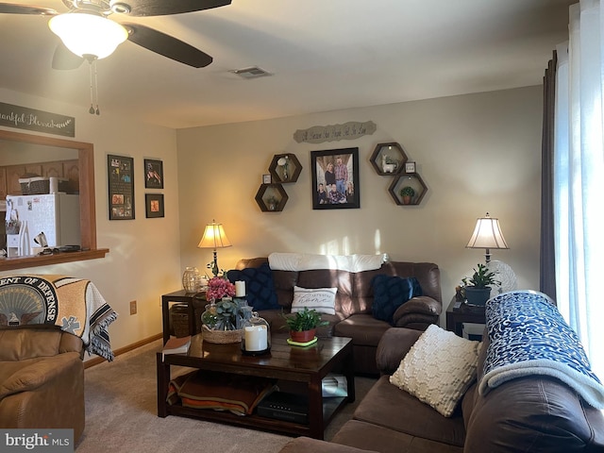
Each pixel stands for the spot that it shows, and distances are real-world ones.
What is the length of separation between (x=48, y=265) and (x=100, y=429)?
158 cm

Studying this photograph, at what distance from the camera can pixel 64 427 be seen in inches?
105

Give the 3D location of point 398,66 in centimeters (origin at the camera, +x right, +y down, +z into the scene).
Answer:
(70, -115, 332)

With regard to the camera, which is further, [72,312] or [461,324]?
[461,324]

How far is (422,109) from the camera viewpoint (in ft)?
14.3

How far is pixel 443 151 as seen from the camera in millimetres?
4305

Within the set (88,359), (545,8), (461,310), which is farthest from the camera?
(88,359)

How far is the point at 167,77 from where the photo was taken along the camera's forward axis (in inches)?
133

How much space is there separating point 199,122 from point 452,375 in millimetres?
3971

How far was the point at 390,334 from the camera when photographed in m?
2.71

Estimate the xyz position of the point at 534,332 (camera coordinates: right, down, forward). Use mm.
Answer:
(804, 367, 1590)

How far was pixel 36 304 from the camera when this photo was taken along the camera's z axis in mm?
2951

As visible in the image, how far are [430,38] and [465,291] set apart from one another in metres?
1.88

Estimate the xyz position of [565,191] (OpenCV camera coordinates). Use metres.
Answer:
(1.46, -0.20, 2.55)

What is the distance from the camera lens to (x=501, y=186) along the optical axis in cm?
410

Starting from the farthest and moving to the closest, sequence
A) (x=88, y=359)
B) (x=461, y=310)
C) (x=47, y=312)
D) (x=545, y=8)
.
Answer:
1. (x=88, y=359)
2. (x=461, y=310)
3. (x=47, y=312)
4. (x=545, y=8)

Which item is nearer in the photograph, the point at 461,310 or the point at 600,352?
the point at 600,352

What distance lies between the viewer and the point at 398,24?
2.55 metres

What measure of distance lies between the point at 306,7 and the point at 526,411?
2017 millimetres

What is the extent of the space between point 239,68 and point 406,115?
1885 millimetres

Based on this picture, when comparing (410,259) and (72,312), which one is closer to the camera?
(72,312)

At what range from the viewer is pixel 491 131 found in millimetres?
4121

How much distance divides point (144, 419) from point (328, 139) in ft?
10.1
